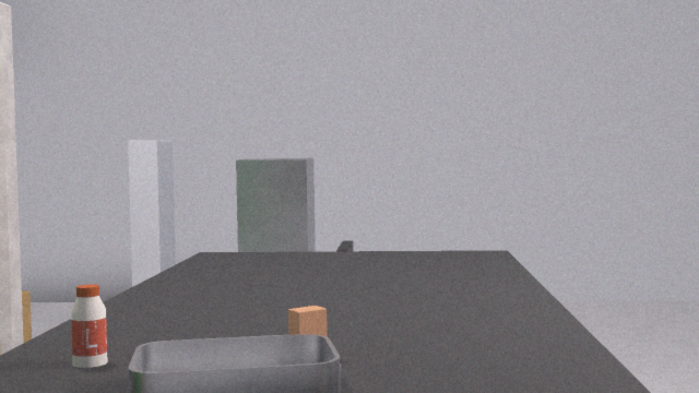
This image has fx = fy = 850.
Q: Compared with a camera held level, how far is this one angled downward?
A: 3 deg
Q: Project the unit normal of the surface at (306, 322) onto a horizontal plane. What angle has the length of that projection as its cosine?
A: 0 deg
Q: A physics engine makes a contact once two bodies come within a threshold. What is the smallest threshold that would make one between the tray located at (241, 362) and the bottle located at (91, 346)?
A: 10.5 centimeters
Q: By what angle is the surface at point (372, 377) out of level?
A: 0 deg
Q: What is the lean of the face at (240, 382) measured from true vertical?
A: 0 deg
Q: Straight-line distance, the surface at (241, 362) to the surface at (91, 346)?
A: 21.0 centimeters
